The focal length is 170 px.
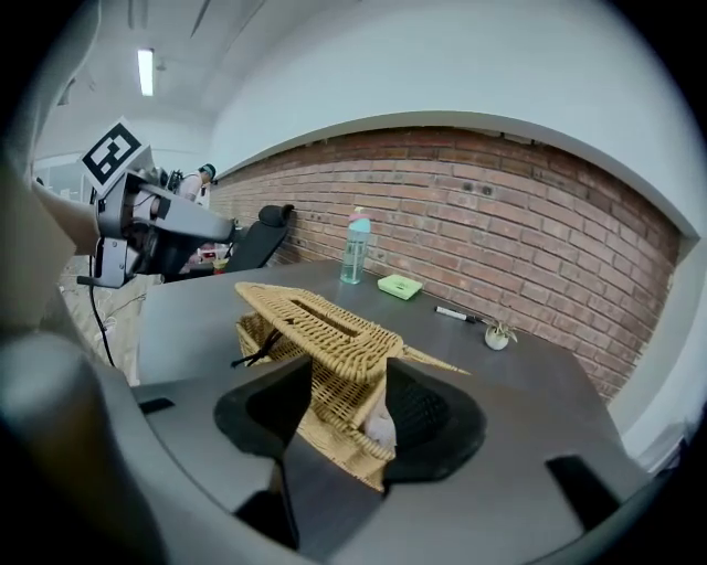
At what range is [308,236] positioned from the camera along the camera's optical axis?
3.402ft

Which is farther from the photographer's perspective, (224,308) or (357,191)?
(357,191)

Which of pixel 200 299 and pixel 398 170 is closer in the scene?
pixel 200 299

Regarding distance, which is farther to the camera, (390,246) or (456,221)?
(390,246)

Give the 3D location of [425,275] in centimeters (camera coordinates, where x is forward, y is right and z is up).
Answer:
(66.3, 30.5, 1.2)

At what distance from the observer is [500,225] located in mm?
466

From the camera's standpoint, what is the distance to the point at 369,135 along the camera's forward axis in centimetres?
67.8

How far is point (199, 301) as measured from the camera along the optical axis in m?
0.328

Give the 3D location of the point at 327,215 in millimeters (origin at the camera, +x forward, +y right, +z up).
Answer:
(916, -144, 359)

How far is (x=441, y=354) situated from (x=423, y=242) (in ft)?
1.521

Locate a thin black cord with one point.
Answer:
(261, 352)

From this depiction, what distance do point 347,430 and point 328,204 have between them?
0.971 metres

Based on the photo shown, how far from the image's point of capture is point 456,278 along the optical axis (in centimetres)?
59.3

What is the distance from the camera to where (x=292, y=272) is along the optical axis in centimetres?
63.5

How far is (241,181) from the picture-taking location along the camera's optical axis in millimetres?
1596

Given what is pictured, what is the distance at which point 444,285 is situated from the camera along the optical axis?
62.4 cm

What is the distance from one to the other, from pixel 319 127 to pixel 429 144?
549 mm

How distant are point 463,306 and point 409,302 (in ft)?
0.832
